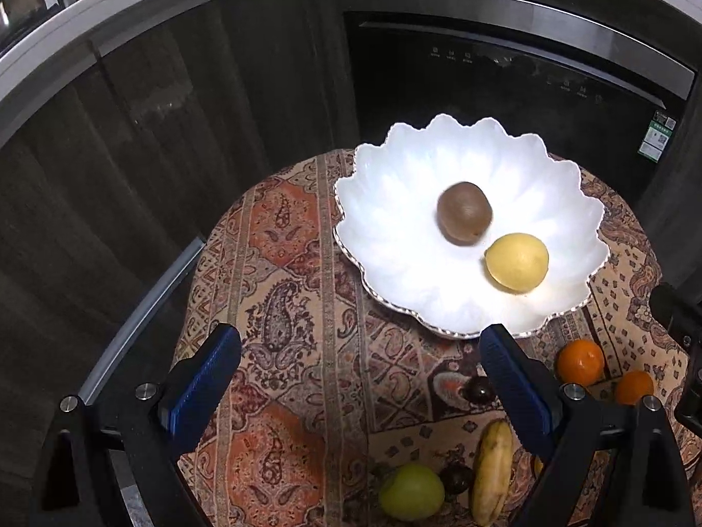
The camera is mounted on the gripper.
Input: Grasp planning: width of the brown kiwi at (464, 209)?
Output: 5.8cm.
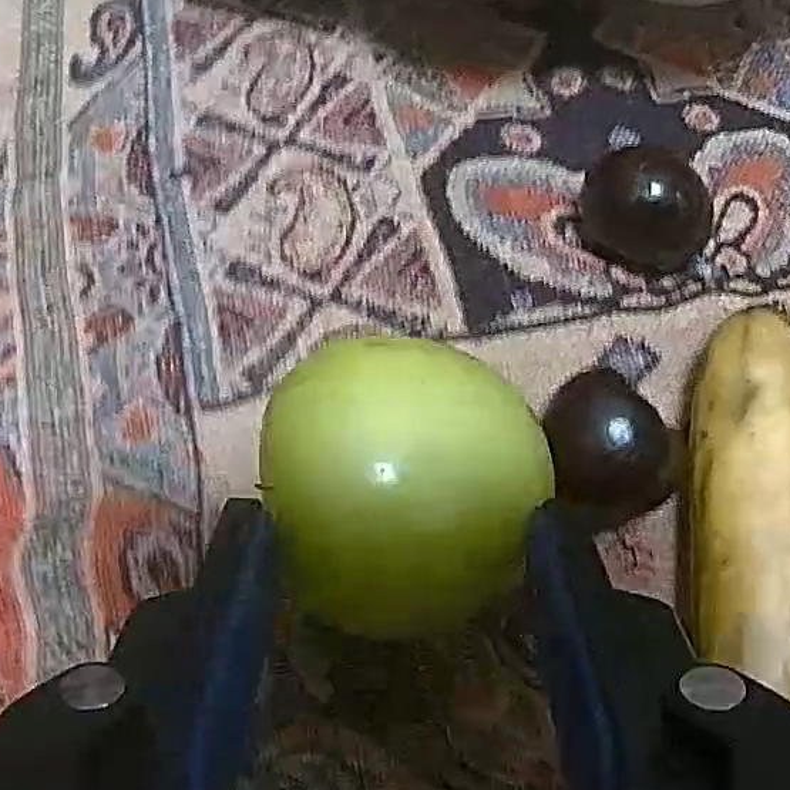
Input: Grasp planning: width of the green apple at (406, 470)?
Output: 4.2cm.
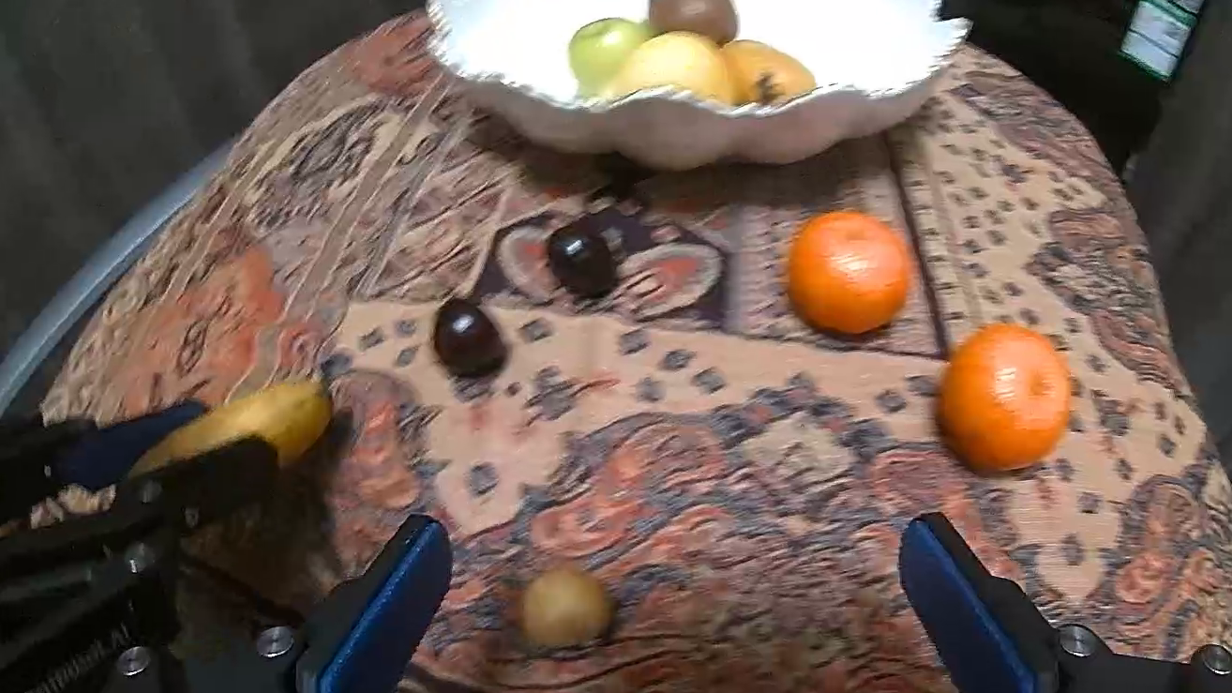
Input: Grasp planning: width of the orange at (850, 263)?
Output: 4.4cm.
